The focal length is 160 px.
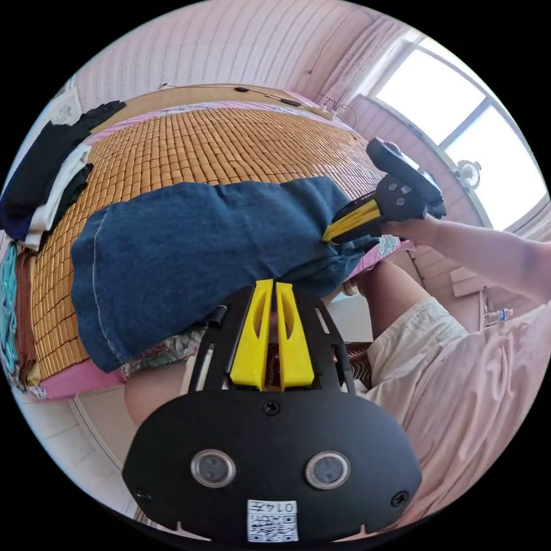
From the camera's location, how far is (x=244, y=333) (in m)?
0.08

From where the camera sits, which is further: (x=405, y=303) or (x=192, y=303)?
(x=405, y=303)

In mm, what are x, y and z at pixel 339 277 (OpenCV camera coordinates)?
(112, -6, 278)

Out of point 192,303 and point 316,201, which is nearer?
point 192,303

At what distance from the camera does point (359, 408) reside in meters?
0.04

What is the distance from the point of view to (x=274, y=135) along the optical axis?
43.6 centimetres

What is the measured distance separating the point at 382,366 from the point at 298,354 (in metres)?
0.28

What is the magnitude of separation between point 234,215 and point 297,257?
125 mm

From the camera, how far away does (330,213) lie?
12.48 inches

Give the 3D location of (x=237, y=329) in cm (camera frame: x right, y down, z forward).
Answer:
(-2.0, 2.5, 8.0)

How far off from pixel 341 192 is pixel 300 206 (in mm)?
142

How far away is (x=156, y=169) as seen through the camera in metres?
0.26

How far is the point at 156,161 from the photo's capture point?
0.26 metres

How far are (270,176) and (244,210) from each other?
161 millimetres

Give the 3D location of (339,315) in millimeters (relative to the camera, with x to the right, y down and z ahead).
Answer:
(368, 205, 902)

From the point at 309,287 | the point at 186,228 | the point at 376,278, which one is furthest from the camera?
the point at 376,278

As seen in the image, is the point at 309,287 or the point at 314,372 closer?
the point at 314,372

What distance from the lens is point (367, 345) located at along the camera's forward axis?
392mm

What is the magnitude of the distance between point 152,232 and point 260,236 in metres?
0.17

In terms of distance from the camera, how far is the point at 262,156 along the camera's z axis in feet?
1.21

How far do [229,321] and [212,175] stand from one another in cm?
34.6

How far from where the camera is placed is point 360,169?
539mm

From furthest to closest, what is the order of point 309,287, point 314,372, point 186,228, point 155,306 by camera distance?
point 309,287 > point 186,228 > point 155,306 > point 314,372
